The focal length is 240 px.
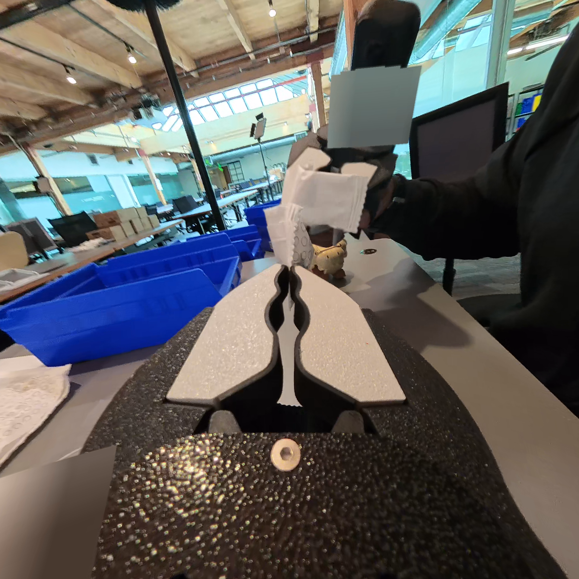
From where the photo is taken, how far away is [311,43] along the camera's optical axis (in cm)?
483.2

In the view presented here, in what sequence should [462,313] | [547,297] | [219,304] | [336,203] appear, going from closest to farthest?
[219,304] → [336,203] → [547,297] → [462,313]

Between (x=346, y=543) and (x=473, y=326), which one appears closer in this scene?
(x=346, y=543)

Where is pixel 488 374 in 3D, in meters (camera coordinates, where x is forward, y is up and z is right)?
(0.206, -0.072, 0.169)

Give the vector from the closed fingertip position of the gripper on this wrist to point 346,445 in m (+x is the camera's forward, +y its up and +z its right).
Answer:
(-0.092, -0.044, 0.013)

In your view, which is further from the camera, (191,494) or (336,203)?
(336,203)

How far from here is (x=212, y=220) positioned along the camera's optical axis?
476.7 centimetres

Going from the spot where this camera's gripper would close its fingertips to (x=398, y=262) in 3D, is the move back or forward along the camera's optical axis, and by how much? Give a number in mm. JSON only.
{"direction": "forward", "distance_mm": 300}

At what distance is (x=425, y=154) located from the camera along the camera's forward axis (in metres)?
0.756

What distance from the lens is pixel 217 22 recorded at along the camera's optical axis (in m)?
4.029

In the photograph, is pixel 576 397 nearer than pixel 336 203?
No

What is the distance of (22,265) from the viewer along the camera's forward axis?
1538 mm

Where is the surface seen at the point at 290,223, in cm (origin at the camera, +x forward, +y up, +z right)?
(13.4, 3.7, 0.0)

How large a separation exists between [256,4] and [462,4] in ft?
9.780

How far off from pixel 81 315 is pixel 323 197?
13.66 inches

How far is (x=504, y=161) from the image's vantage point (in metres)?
0.310

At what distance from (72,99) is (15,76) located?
2.709 feet

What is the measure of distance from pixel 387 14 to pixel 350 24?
5.321ft

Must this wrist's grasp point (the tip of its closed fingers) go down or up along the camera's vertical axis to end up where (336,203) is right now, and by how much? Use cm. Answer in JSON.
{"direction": "up", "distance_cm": 4.0}

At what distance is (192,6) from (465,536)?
5.714m

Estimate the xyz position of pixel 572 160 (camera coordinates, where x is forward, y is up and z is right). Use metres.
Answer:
(0.202, 0.107, 0.235)

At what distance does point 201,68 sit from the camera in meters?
4.541

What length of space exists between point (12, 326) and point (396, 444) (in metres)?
0.461

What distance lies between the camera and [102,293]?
0.302m

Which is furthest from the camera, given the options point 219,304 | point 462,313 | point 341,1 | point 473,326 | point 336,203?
point 341,1

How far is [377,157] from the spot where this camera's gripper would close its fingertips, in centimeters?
15.3

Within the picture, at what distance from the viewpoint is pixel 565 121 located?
22.0cm
